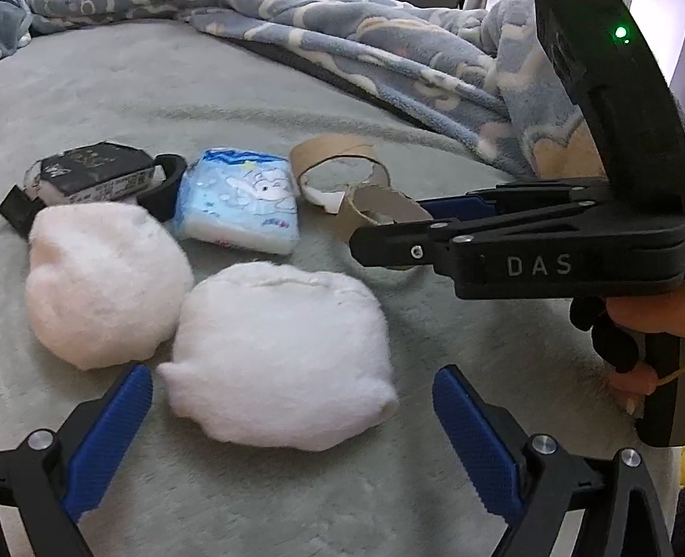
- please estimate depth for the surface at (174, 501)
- It's about 0.091 meters away.
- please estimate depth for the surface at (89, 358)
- It's about 0.097 meters away.
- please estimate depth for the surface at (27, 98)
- It's about 0.251 meters away.
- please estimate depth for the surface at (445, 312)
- It's about 0.173 meters away.
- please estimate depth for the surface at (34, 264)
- It's about 0.095 meters away.
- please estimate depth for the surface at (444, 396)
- It's about 0.108 meters away.
